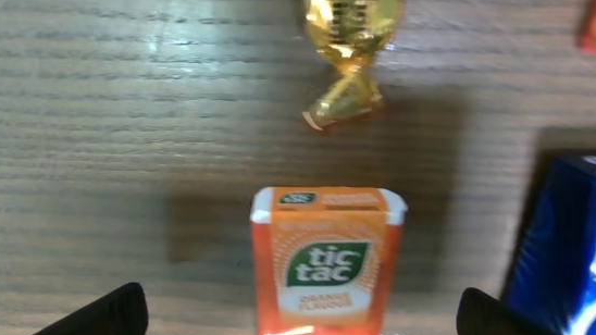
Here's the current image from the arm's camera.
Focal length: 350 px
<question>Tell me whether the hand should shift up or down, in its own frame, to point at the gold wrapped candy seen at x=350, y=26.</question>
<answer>Up.</answer>
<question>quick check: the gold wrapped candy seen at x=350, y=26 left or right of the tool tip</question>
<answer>Right.</answer>
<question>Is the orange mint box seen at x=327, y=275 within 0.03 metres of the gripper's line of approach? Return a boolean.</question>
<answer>True</answer>
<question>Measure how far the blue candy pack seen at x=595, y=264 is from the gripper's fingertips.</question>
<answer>74 millimetres.</answer>
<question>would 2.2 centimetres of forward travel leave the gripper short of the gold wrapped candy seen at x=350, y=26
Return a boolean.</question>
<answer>False</answer>
